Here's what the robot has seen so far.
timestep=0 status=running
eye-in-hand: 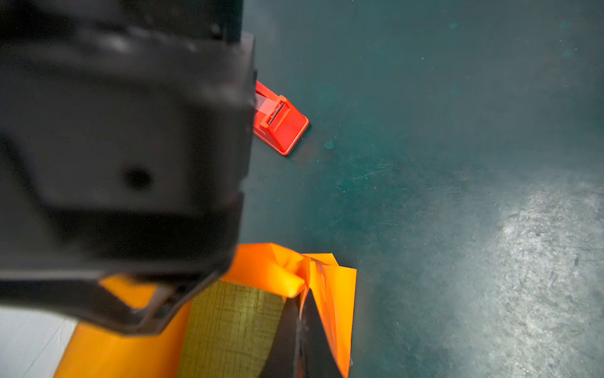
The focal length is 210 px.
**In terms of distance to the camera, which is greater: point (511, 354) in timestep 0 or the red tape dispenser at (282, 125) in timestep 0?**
The red tape dispenser at (282, 125) in timestep 0

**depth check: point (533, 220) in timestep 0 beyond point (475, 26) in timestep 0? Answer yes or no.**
No

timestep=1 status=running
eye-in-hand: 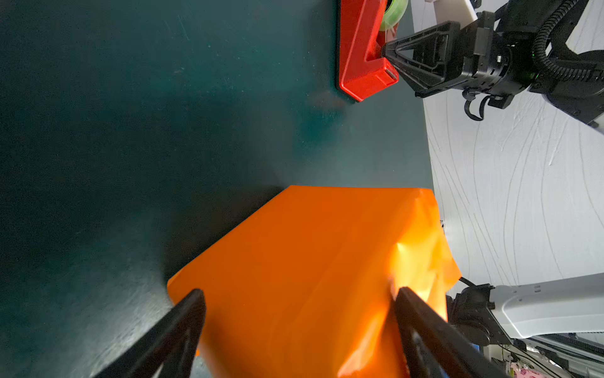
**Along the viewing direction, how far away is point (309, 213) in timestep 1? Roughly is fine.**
6 in

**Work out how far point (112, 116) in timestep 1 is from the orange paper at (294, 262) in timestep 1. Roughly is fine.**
5 in

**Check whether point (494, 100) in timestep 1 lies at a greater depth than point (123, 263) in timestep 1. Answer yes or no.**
Yes

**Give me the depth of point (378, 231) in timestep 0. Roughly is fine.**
9 in

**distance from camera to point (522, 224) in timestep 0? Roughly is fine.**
8 in

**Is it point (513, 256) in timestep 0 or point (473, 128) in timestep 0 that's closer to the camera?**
Point (513, 256) in timestep 0

